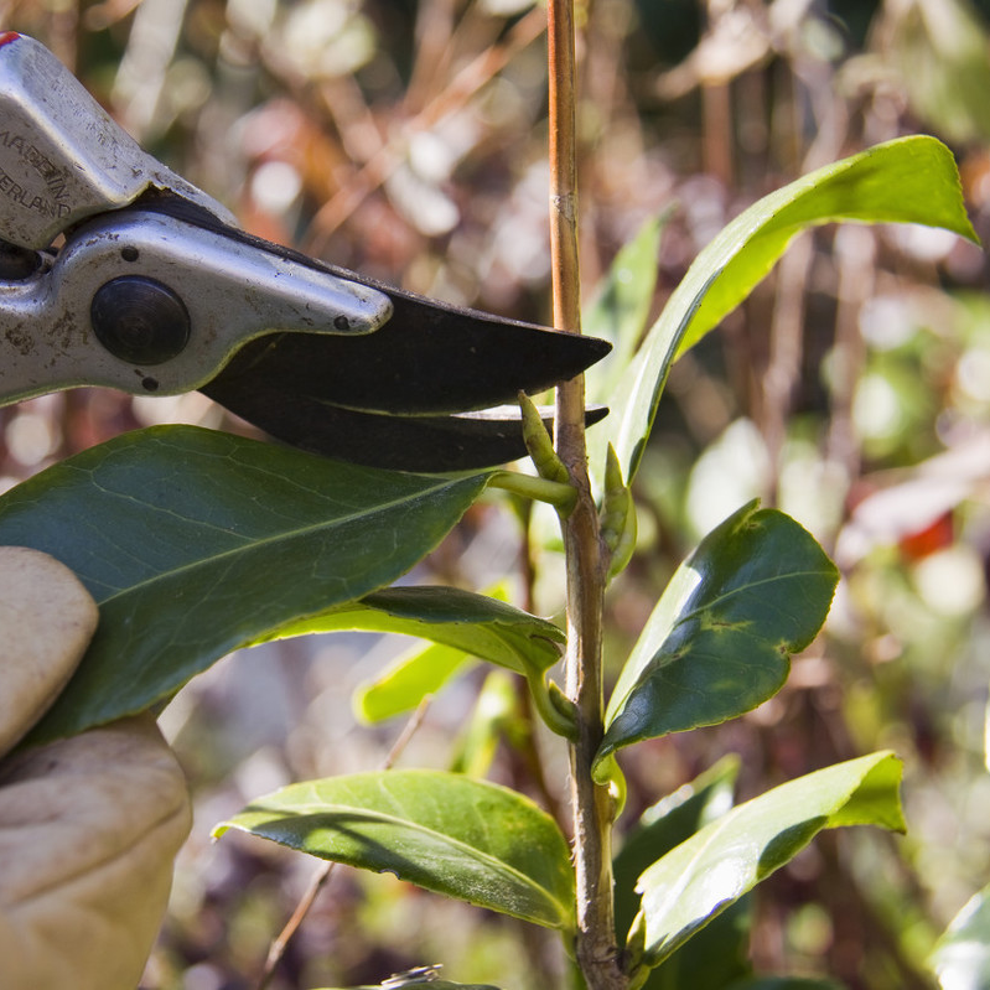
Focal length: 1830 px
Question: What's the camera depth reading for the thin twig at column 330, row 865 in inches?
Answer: 15.4 inches

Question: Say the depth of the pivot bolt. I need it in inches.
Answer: 12.9 inches

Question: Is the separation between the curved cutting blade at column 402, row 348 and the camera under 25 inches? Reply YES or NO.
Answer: YES

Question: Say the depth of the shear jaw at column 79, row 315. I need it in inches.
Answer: 13.1 inches

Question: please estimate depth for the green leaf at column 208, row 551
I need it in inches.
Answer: 12.2 inches

